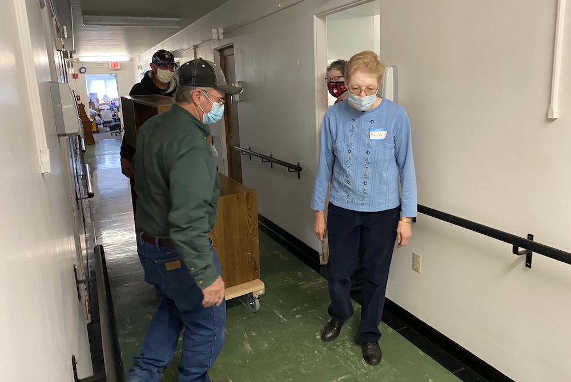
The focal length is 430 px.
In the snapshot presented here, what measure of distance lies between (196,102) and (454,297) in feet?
5.39

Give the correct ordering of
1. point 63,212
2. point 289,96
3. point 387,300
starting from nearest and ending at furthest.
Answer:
point 63,212 < point 387,300 < point 289,96

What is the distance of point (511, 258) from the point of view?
1.91 m

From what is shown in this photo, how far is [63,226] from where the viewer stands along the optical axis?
4.78 feet

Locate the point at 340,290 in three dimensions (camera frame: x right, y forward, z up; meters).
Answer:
(0.30, 2.36, -0.55)

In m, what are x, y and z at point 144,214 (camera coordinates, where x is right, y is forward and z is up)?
(-0.58, 1.75, -0.10)

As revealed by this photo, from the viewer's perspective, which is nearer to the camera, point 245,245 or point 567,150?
point 567,150

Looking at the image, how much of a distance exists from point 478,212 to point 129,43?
873cm

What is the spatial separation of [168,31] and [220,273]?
616cm

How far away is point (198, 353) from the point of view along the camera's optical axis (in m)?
1.80

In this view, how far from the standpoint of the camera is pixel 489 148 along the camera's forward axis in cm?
193

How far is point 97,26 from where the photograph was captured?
21.0 ft

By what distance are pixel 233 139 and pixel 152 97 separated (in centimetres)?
256

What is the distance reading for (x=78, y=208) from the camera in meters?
3.29

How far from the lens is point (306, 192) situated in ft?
11.8

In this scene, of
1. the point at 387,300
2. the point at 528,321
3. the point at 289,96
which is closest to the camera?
the point at 528,321

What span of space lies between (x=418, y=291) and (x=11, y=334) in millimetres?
2325

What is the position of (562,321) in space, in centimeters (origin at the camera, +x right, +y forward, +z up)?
(112, 173, -53)

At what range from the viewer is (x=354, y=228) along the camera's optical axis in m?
2.20

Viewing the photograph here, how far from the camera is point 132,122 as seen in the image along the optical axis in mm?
3002

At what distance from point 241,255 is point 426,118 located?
1.41m

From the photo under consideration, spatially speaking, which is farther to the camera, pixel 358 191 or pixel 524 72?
pixel 358 191

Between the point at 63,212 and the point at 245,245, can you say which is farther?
the point at 245,245
